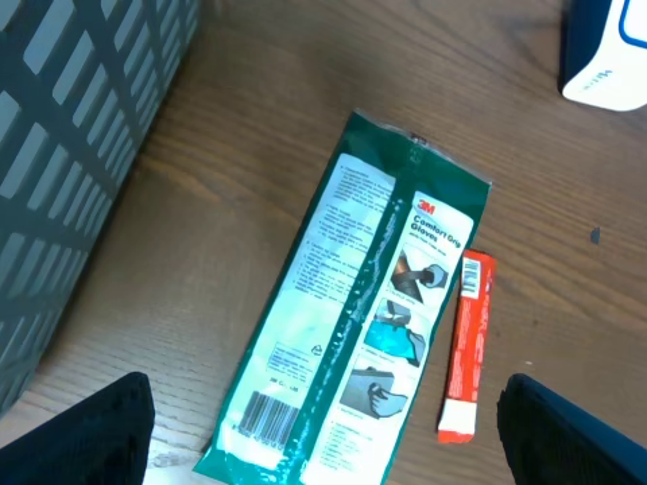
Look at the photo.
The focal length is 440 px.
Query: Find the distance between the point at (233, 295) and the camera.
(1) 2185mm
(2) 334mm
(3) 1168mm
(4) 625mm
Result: 2
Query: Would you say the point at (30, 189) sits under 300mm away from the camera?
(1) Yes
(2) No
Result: 1
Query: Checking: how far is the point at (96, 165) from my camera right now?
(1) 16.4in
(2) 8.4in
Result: 2
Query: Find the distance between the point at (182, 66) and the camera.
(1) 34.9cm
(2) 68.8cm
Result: 1
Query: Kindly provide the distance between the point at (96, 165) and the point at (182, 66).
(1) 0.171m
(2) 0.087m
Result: 1
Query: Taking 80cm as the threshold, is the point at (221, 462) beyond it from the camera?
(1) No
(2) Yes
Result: 1
